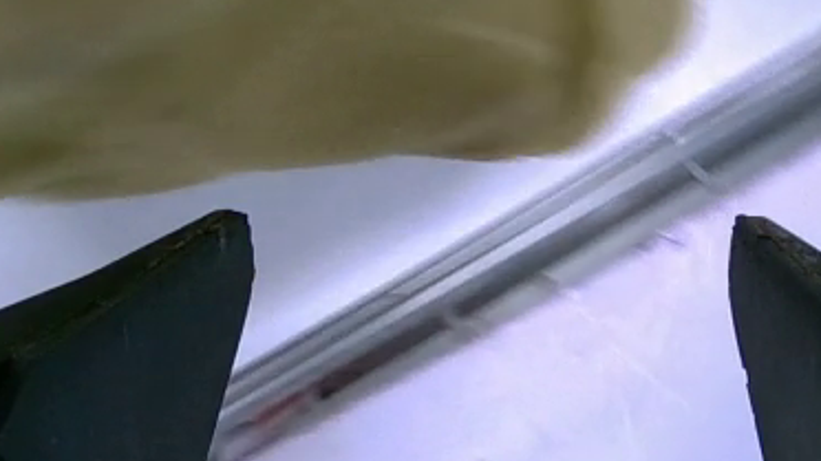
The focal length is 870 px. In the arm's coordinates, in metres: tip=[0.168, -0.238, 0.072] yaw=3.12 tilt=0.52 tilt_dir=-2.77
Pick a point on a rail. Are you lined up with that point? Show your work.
Rail: at (557, 228)
Going straight down, the gripper lands at: (381, 76)
Error right in the picture ≈ 0.051 m
Error up in the picture ≈ -0.079 m
Picture right, in the arm's axes = (cos(yaw), sin(yaw)) = (cos(3.12), sin(3.12)) = (-1.000, 0.022)
Picture up, in the arm's axes = (-sin(yaw), cos(yaw)) = (-0.022, -1.000)
Move = error right · picture right + error up · picture up = 0.051 · (-1.000, 0.022) + (-0.079) · (-0.022, -1.000) = (-0.049, 0.080) m
New position = tip + move = (0.168, -0.238) + (-0.049, 0.080) = (0.119, -0.158) m
Length of the move = √((-0.049)² + 0.080²) = 0.094 m
Lined up (within 0.02 m)? 0.094 ≥ 0.02, so no
